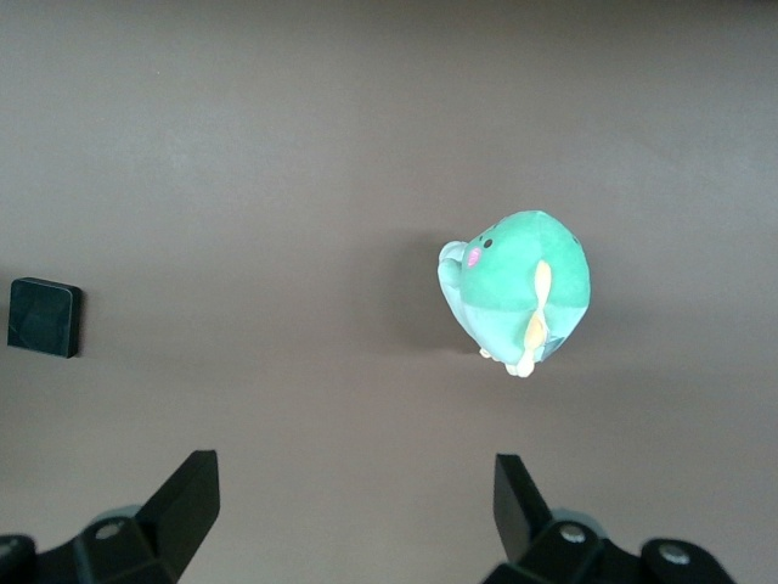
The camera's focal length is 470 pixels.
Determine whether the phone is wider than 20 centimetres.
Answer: Nope
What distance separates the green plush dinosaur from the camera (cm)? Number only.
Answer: 35.1
